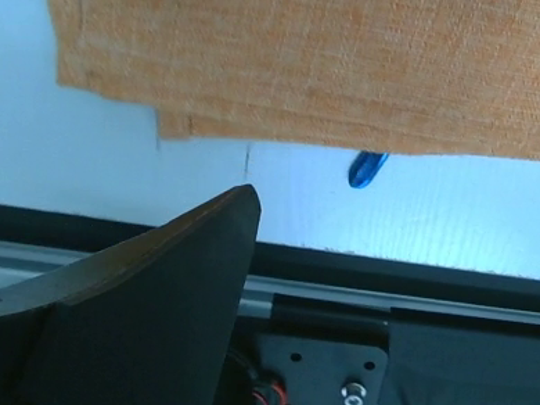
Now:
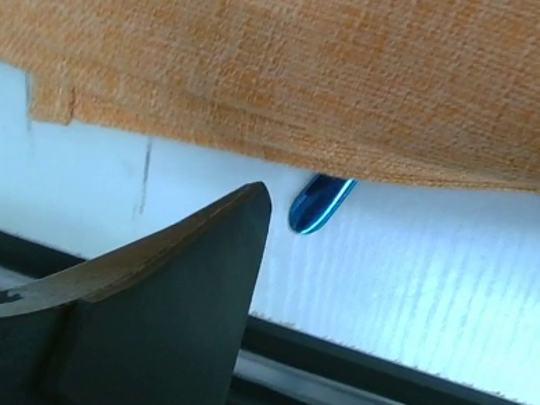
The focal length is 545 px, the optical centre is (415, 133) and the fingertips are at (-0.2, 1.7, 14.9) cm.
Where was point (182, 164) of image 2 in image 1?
[271, 156]
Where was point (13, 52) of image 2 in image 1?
[154, 97]
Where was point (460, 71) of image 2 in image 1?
[453, 80]
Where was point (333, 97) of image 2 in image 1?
[378, 102]
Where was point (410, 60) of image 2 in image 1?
[423, 76]
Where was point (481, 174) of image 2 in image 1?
[468, 139]
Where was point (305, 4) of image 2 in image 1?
[357, 50]
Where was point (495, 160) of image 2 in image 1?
[475, 128]
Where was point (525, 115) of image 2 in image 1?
[491, 100]
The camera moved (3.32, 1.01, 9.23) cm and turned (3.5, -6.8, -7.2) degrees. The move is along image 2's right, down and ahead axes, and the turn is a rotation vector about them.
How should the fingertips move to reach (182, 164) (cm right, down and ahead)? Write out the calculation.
Same point in image 1: (271, 156)
Lens distortion: small
Without the rotation = (271, 156) rotated by (-3.5, 6.8, 7.2) degrees = (334, 175)
Parallax in x = 334 - 182 = 152 px
Pixels from centre = 334 - 415 = -81 px
Depth = (focal length * move right - pixels from centre * move ahead) / parallax = (545 * 3.32 - (-81) * 9.23) / 152 = (1809.4 - (-747.63)) / 152 = 2557.03 / 152 = 16.8 cm
Right of the camera = (x - centre x) * depth / focal length = (182 - 415) * 16.8 / 545 = -7.2 cm
Down from the camera = (y - centre y) * depth / focal length = (164 - 133) * 16.8 / 545 = 1.0 cm
From the fingertips = (right, down, depth) - fingertips = (-7.2, 1.0, 16.8) - (-0.2, 1.7, 14.9) = (-7.0, -0.7, 1.9) cm
Would closing now pinch that exact spot? no
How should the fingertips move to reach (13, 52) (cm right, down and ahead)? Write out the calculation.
Same point in image 1: (154, 97)
Lens distortion: small
Without the rotation = (154, 97) rotated by (-3.5, 6.8, 7.2) degrees = (234, 104)
Parallax in x = 234 - 13 = 221 px
Pixels from centre = 234 - 415 = -181 px
Depth = (focal length * move right - pixels from centre * move ahead) / parallax = (545 * 3.32 - (-181) * 9.23) / 221 = (1809.4 - (-1670.63)) / 221 = 3480.03 / 221 = 15.7 cm
Right of the camera: about -11.8 cm
Down from the camera: about -2.4 cm
From the fingertips = (right, down, depth) - fingertips = (-11.8, -2.4, 15.7) - (-0.2, 1.7, 14.9) = (-11.6, -4.1, 0.8) cm
Would closing now pinch that exact spot? no
